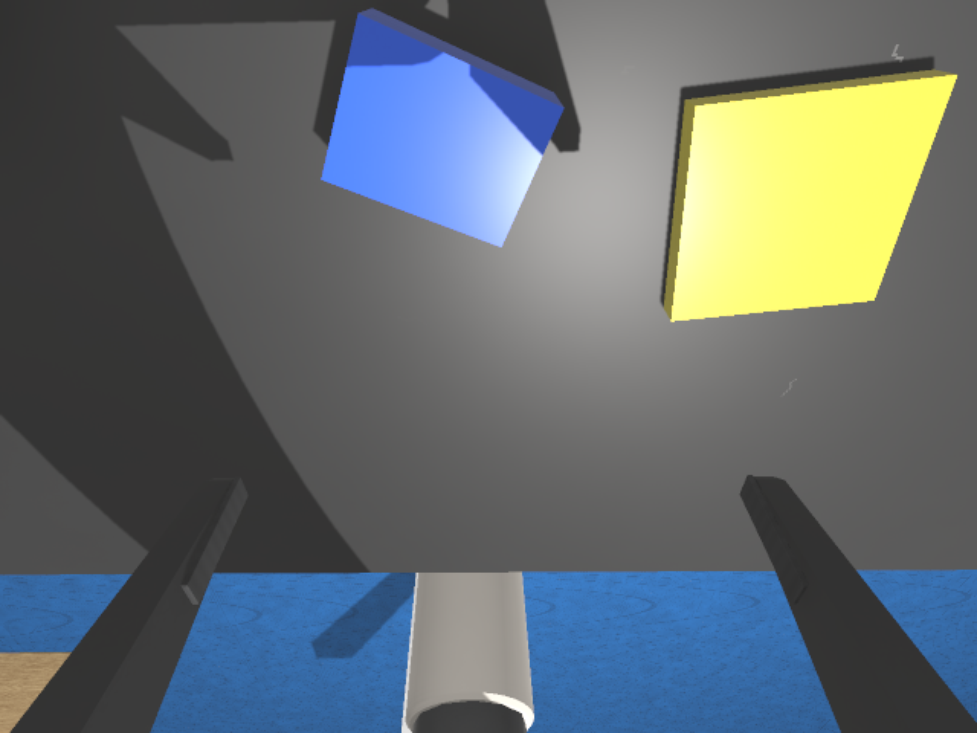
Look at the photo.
Query: From the tips of the fingers, how far forward along the approach axis is the block at x=437, y=129, in centimetres? Leave out the unit.
Result: 8.0
Query: From the tips of the fingers, how far forward along the approach axis is the tile at x=797, y=191, in centimetres? Leave out the unit.
Result: 9.6
Query: From the tips of the fingers, how far forward along the approach axis is the surface at x=898, y=315, in centimetres? Leave out the unit.
Result: 10.6
Query: From the tips of the fingers, how far forward along the approach axis is the surface at x=886, y=84, in centimetres? Leave out the unit.
Result: 9.6
Query: From the tips of the fingers, how far forward along the approach axis is the surface at x=205, y=119, in centimetres? Leave out the unit.
Result: 10.0
